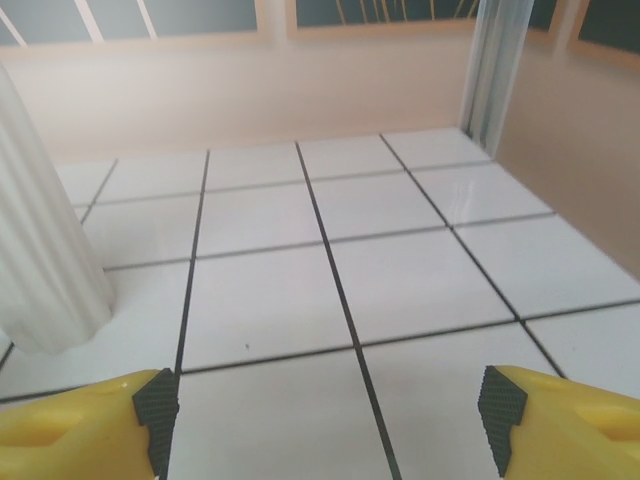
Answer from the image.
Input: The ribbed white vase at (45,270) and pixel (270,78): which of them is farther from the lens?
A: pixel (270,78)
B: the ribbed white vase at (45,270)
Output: A: pixel (270,78)
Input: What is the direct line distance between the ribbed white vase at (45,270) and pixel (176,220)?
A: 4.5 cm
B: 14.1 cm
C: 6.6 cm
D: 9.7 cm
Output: B: 14.1 cm
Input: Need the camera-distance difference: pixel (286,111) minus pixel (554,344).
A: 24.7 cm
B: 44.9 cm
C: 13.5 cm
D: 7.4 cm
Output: A: 24.7 cm
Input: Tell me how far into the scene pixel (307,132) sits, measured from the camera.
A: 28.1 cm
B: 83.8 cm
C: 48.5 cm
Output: C: 48.5 cm
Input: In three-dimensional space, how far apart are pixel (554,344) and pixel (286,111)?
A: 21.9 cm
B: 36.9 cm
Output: B: 36.9 cm
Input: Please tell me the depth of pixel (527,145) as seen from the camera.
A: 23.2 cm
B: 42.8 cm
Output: B: 42.8 cm
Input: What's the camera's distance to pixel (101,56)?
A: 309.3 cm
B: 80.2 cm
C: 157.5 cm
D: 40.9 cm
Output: D: 40.9 cm
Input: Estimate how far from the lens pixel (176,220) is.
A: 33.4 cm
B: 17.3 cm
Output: A: 33.4 cm
